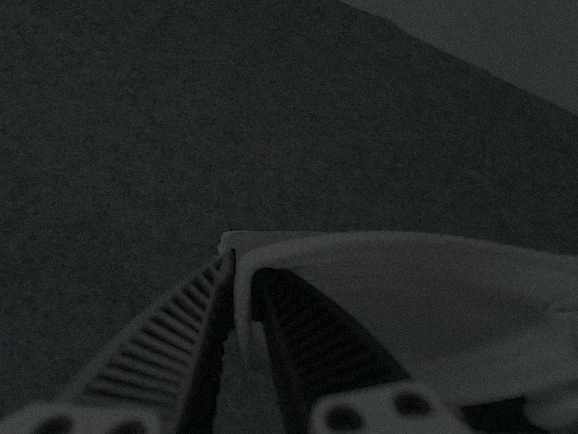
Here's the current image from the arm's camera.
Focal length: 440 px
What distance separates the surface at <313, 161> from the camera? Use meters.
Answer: 0.38 metres
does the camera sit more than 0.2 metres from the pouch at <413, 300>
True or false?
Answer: false
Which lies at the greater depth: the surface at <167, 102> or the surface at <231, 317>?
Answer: the surface at <167, 102>
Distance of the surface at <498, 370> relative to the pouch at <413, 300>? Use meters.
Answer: 0.03 metres
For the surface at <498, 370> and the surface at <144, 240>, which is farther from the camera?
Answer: the surface at <144, 240>
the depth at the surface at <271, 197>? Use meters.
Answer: 0.36 metres
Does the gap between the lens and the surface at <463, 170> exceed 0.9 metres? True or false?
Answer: false
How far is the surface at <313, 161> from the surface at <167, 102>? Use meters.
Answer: 0.14 metres
